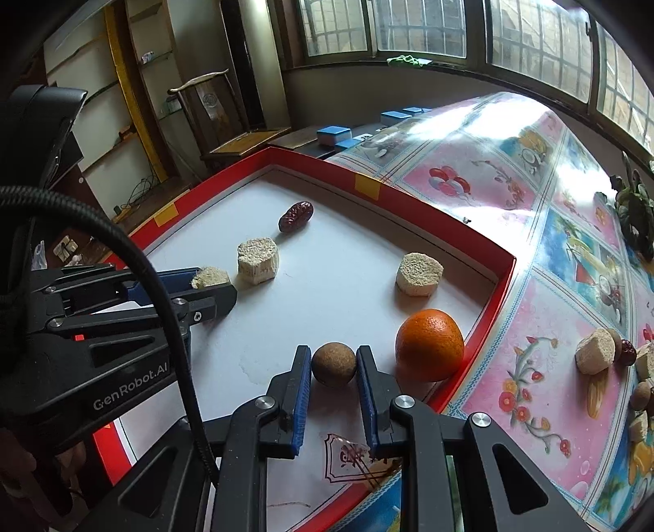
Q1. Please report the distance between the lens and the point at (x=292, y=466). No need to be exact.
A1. around 4 inches

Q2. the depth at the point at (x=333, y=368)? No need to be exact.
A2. around 4 inches

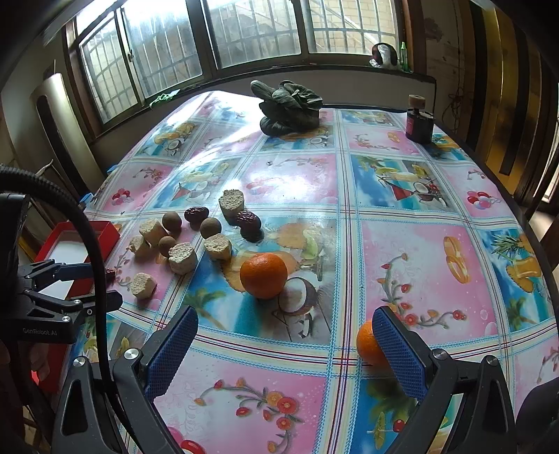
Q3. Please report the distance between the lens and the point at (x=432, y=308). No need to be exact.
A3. around 5 inches

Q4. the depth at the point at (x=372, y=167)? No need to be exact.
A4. around 10 inches

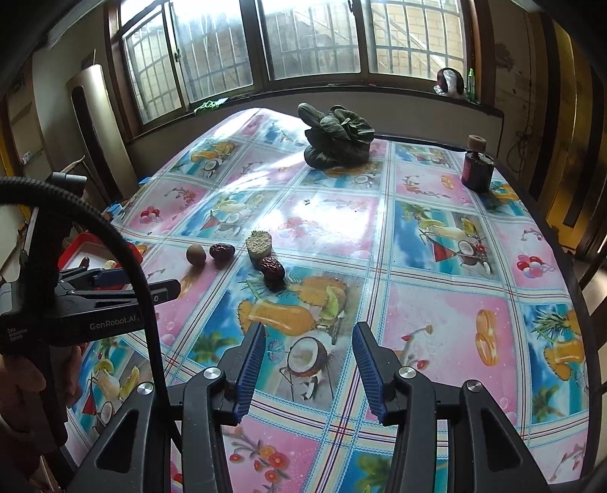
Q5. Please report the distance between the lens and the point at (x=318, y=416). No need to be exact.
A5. around 5 inches

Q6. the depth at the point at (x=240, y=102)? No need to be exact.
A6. around 43 inches

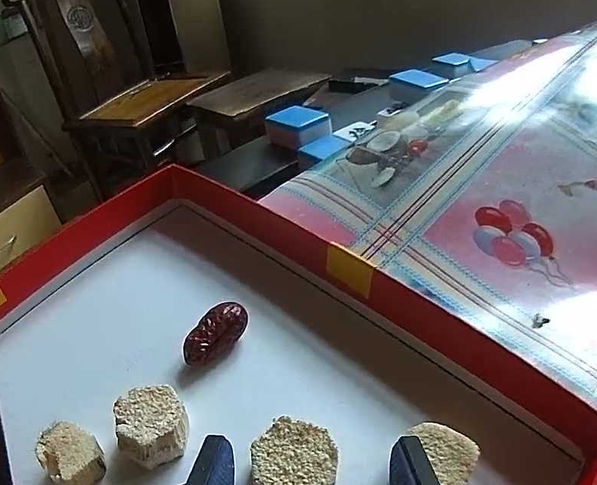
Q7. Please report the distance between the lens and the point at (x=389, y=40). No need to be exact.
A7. around 55 inches

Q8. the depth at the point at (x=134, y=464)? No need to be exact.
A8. around 6 inches

